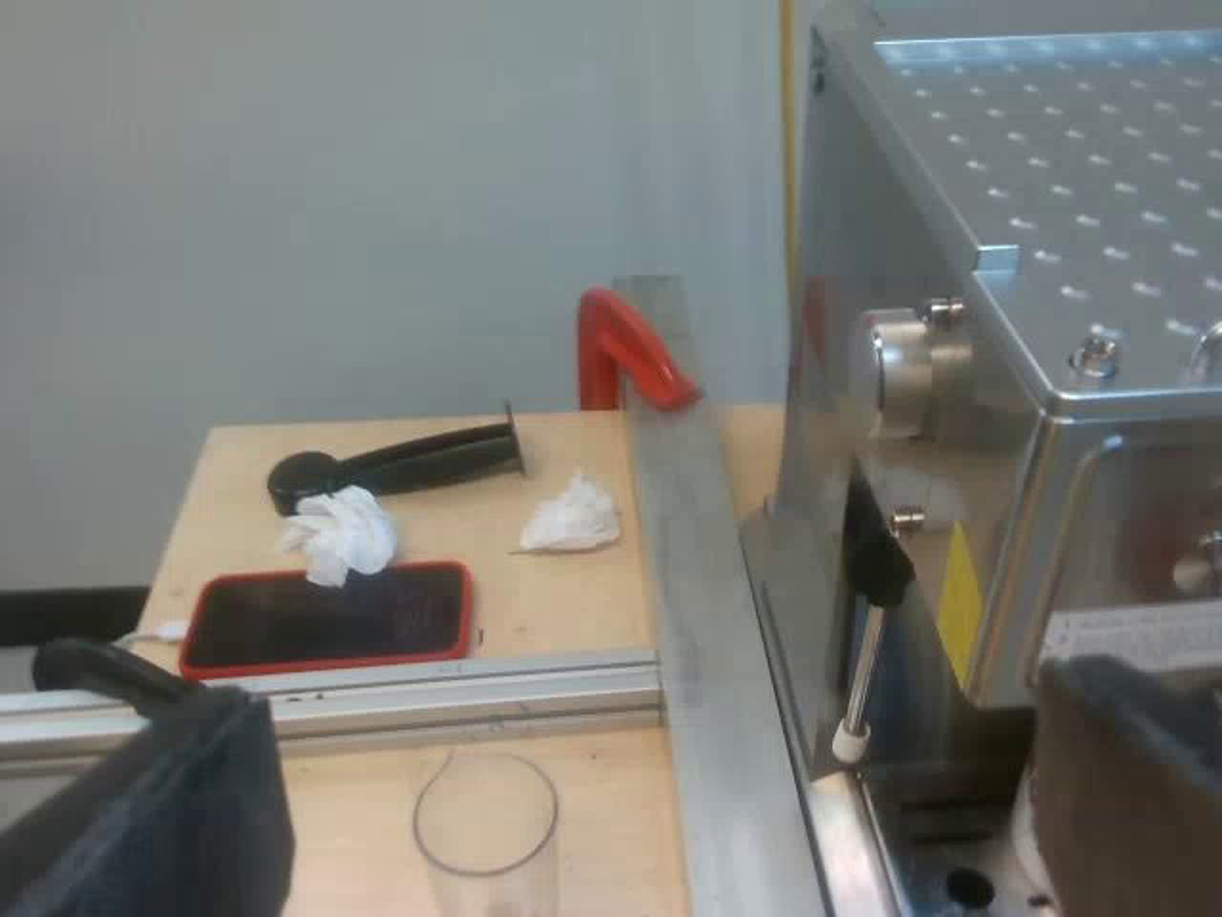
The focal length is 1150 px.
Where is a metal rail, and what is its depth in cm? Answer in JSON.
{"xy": [382, 696], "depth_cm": 56.8}
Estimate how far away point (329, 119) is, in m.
1.04
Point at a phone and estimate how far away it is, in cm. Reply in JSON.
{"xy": [325, 619], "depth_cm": 62.5}
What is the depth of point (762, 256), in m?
1.14
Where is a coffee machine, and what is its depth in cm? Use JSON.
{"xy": [1032, 383], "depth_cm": 25.1}
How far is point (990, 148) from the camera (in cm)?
33.4
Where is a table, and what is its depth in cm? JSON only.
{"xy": [361, 803], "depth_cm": 55.2}
